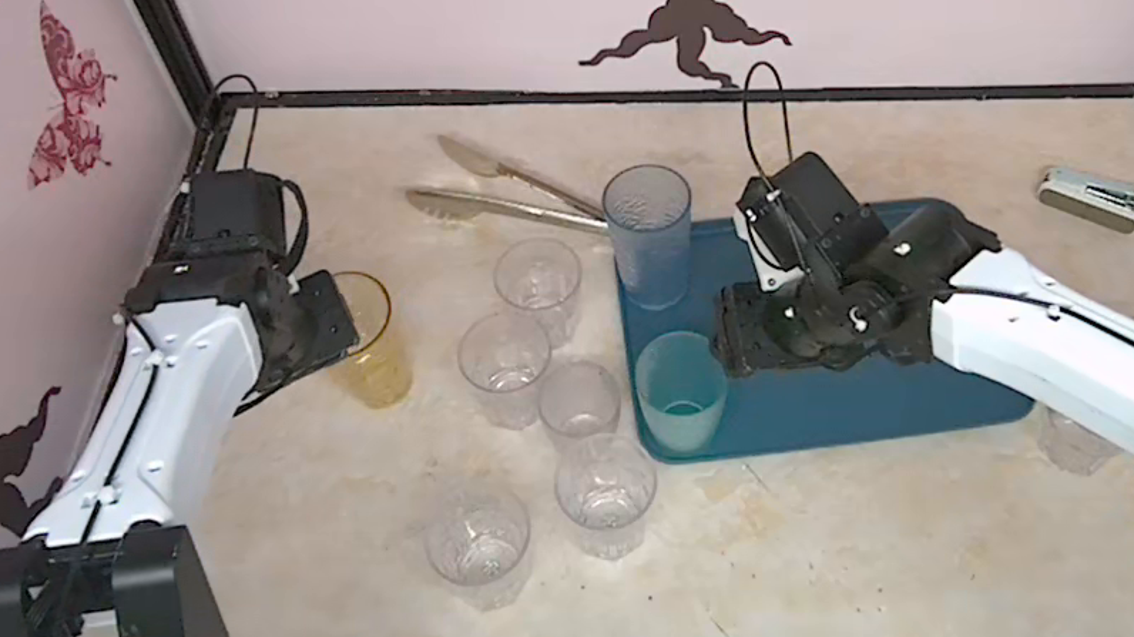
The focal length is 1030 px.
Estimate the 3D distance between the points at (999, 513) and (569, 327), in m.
0.428
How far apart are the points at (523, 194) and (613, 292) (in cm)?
16.9
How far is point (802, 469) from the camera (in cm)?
93.9
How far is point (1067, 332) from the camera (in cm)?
54.0
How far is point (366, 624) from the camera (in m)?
0.862
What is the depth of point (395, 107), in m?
1.251
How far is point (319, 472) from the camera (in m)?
0.945
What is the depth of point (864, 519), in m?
0.908
